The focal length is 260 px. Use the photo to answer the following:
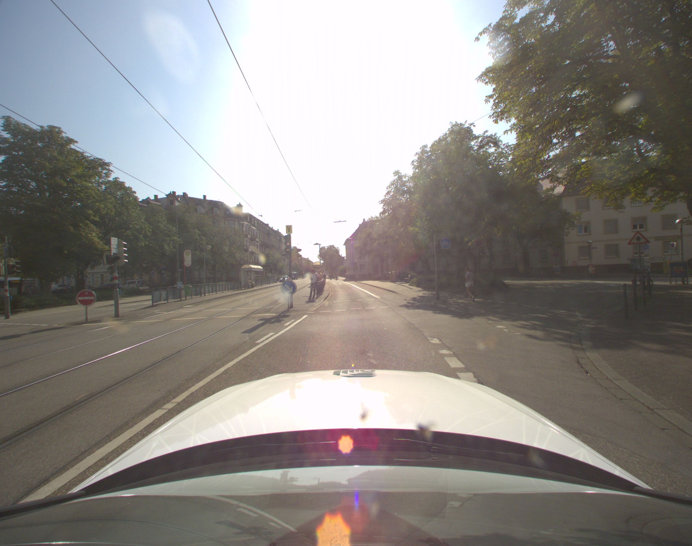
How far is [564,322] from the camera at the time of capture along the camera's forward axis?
6.80m

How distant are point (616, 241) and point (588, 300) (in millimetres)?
31324

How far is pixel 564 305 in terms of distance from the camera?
967cm

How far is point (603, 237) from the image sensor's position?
3206cm

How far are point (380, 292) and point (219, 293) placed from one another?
14.9m

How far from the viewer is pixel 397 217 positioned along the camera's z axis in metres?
21.4

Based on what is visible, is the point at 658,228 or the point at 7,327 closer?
the point at 7,327

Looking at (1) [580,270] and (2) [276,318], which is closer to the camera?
(2) [276,318]

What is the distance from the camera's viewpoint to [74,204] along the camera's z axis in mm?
21533

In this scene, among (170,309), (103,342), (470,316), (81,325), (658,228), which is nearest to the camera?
(103,342)

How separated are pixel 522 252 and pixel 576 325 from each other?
40608 millimetres

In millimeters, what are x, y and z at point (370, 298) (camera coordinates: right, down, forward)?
(1202, 1658, 15718)

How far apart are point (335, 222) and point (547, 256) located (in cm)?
3020

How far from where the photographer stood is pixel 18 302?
15.6 metres

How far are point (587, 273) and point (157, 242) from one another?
48330 mm

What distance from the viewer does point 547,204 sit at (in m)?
30.3

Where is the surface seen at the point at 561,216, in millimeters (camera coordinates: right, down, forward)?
(23617, -6122, 28995)

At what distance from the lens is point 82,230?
19147 millimetres

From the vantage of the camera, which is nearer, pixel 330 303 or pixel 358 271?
pixel 330 303

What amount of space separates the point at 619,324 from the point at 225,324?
10800 millimetres

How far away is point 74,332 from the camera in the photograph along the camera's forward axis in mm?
8173

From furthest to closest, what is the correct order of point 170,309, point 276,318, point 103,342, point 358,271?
point 358,271, point 170,309, point 276,318, point 103,342

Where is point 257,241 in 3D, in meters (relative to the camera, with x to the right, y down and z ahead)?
(-27.55, -8.87, 76.59)
